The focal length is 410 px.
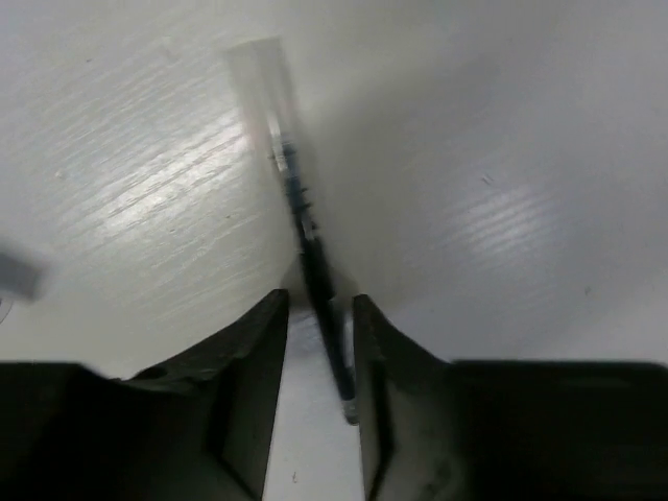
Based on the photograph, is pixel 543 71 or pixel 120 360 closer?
pixel 543 71

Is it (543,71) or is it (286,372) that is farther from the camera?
(286,372)

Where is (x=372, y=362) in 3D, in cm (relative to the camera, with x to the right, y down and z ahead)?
(0.8, 2.2, 8.4)

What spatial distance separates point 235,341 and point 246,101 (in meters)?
0.075

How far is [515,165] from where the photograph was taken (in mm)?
136

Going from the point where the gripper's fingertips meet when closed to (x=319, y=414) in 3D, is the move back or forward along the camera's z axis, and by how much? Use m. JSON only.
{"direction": "forward", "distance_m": 0.020}

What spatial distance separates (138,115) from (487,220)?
0.120m

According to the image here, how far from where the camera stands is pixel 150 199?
5.39 inches

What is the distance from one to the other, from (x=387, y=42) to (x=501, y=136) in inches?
1.86

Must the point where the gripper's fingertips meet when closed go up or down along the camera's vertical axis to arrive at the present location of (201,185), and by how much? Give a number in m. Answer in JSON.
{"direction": "up", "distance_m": 0.040}

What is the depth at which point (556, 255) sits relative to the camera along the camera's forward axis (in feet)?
0.486

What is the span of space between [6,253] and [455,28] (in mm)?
166

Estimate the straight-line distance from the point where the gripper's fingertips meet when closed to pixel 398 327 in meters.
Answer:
0.033

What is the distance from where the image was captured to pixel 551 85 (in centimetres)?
12.8

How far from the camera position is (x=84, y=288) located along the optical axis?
5.79 inches

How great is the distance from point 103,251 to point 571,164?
163mm

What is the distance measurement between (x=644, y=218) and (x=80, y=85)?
0.634 ft

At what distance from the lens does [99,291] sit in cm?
14.8

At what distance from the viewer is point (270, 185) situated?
136mm

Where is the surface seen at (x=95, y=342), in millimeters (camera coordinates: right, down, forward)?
(-91, 34, 155)

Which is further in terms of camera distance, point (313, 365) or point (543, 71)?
point (313, 365)

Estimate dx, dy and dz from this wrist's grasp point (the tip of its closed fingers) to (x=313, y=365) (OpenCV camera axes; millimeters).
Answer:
(-2, 27, 12)

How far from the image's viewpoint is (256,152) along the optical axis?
5.22 inches

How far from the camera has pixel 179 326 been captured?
0.153m

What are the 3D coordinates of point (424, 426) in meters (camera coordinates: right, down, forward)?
(0.009, 0.018, 0.042)
